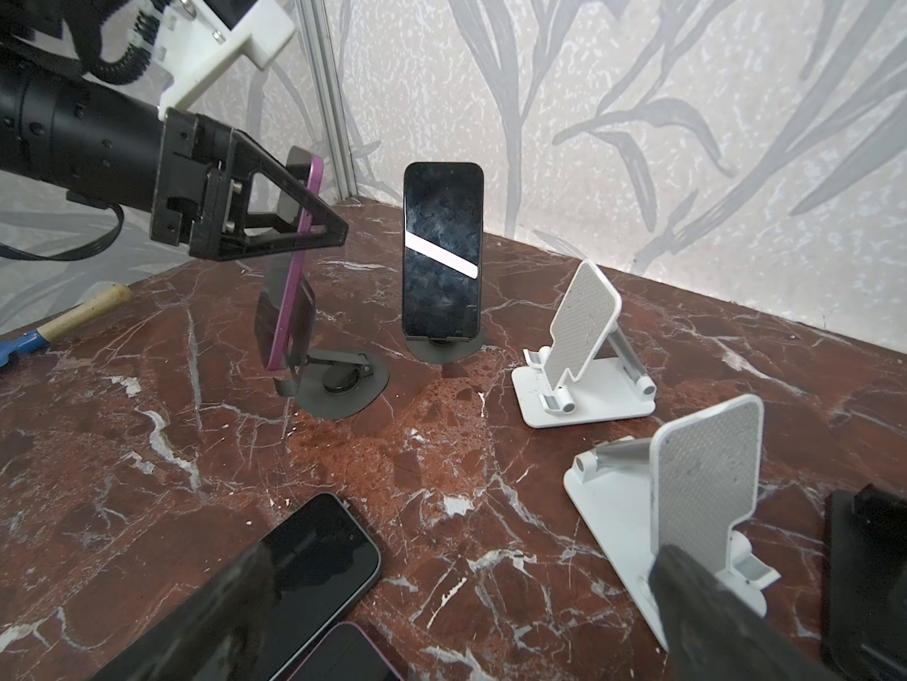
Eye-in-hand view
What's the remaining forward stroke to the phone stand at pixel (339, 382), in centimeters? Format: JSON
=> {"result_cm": 23.9}
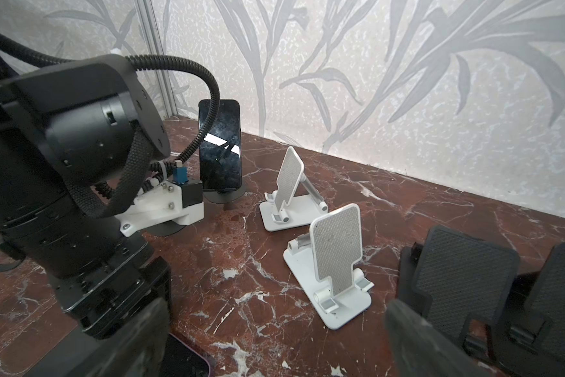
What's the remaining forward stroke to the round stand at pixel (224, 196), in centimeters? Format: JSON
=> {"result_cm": 30.2}
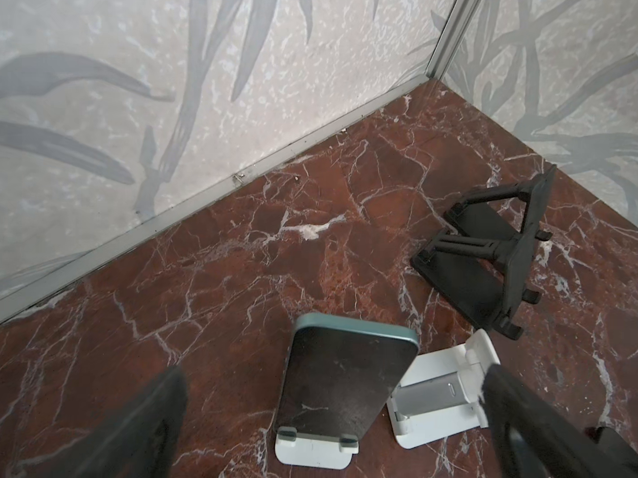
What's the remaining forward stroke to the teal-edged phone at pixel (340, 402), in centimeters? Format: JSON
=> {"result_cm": 6.4}
